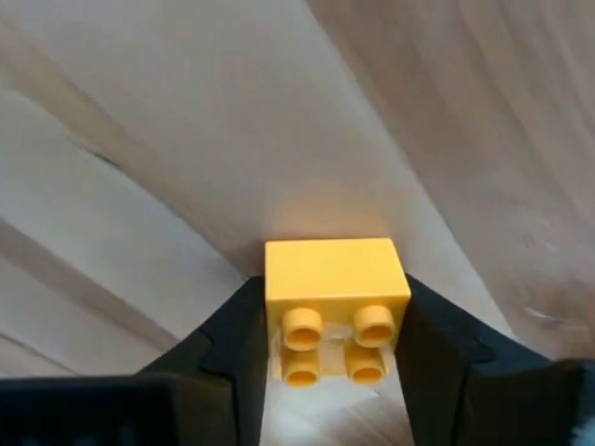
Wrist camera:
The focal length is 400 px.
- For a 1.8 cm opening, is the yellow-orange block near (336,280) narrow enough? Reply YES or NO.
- NO
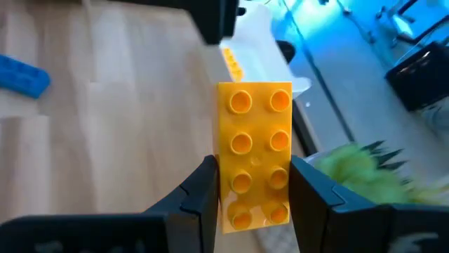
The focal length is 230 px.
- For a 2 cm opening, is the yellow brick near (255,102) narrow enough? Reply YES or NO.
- NO
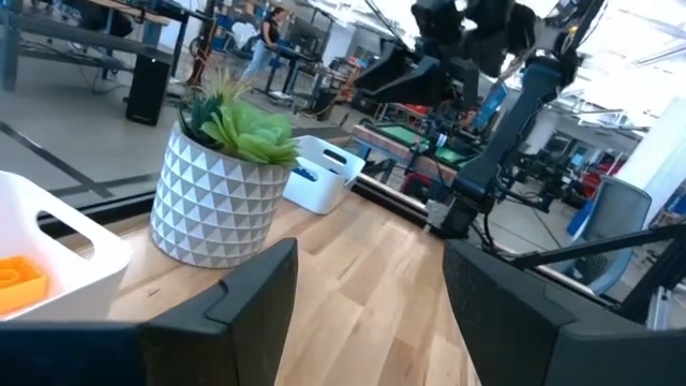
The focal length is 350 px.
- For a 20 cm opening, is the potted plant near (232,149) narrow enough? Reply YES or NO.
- YES
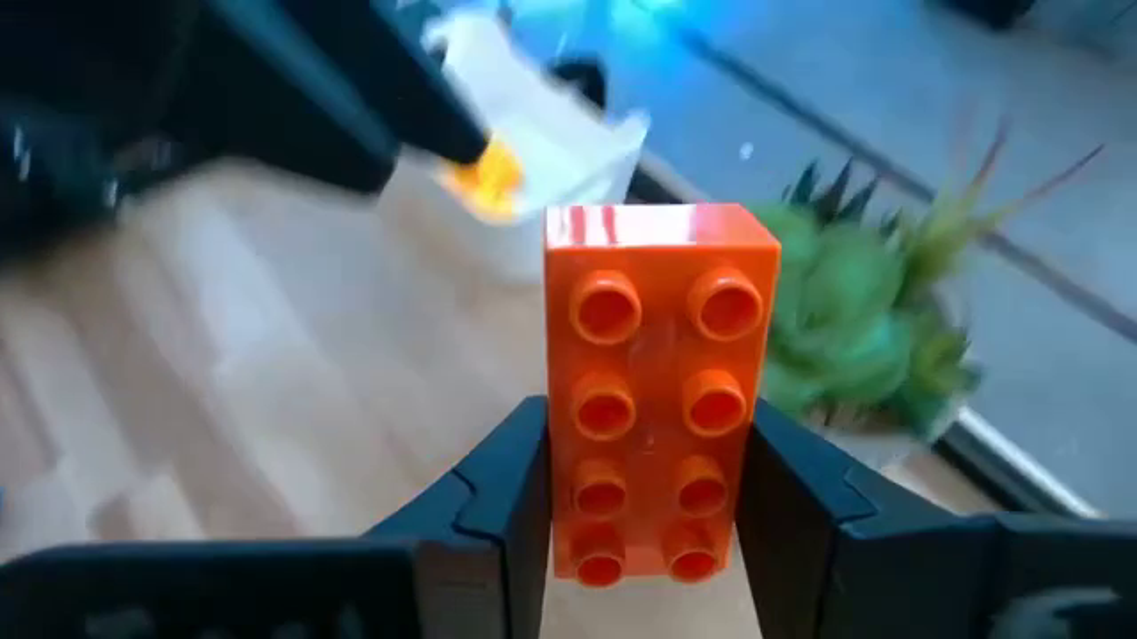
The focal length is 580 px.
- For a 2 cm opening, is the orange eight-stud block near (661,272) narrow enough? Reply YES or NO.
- NO
